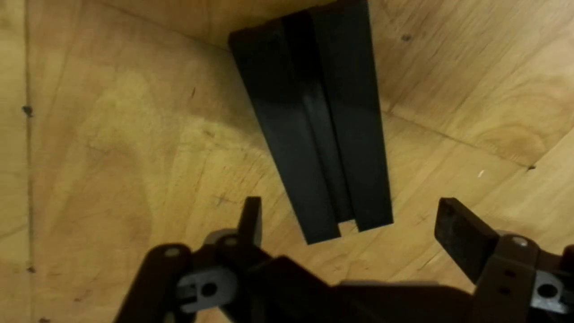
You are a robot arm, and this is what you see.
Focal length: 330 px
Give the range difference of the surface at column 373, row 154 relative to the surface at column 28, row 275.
About -59 millimeters.
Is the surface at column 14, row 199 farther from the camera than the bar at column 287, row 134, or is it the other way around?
It would be the surface at column 14, row 199.
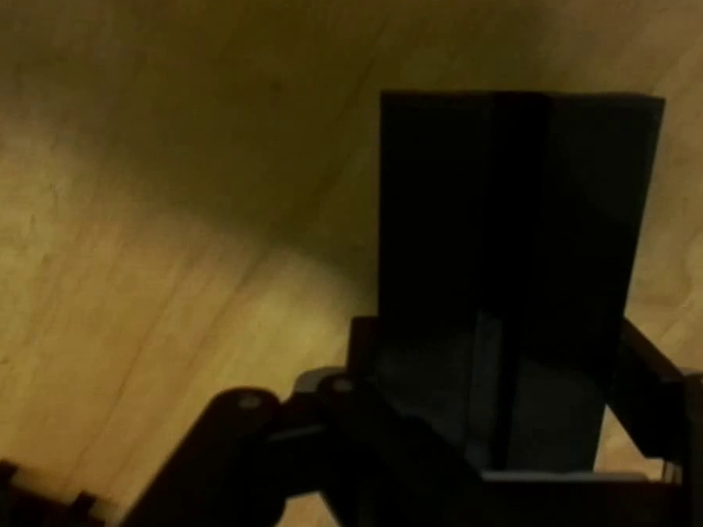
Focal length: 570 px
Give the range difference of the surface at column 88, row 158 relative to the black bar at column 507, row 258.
About 54 millimeters.
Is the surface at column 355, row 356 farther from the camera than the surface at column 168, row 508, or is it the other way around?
It would be the surface at column 355, row 356.
